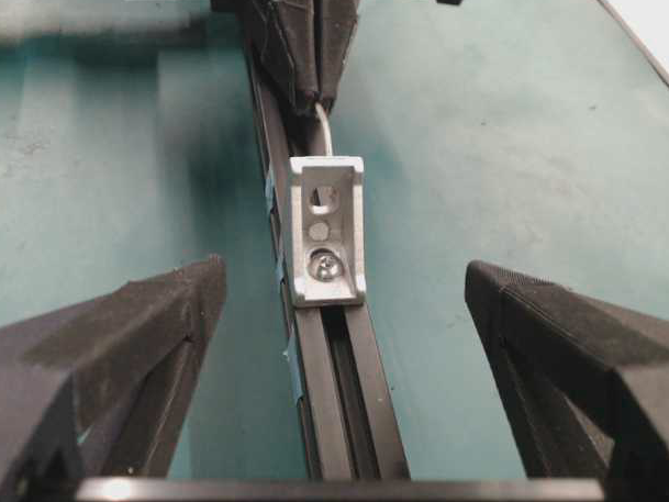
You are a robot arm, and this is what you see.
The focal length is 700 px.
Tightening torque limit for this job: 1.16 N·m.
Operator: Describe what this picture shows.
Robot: A silver bracket with a screw in it sits on a black grooved rail over a green surface, with dark gripper fingers on either side.
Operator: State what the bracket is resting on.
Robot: The bracket is on the black grooved rail.
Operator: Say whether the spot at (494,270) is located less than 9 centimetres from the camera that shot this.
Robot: No
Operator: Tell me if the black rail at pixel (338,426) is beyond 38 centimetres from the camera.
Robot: No
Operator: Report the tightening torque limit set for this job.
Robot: The tightening torque limit is 1.16 N·m.
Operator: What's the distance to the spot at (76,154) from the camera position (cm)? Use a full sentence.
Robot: The estimated depth of the spot at (76,154) from the camera is 26.0 centimetres.
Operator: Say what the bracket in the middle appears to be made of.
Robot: It appears to be made of metal.
